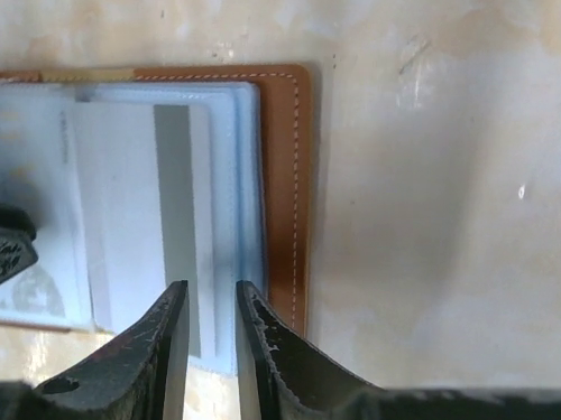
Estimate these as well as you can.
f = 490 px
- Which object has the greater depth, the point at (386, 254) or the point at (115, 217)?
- The point at (115, 217).
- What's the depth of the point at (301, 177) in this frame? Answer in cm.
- 14.1cm.
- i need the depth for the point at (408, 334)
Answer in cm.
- 14.3cm.
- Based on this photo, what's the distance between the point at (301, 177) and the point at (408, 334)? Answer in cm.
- 5.5cm.
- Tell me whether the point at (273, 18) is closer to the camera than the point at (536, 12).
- No.
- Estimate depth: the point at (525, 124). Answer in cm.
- 11.9cm.
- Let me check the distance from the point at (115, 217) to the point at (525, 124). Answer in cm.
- 12.3cm.
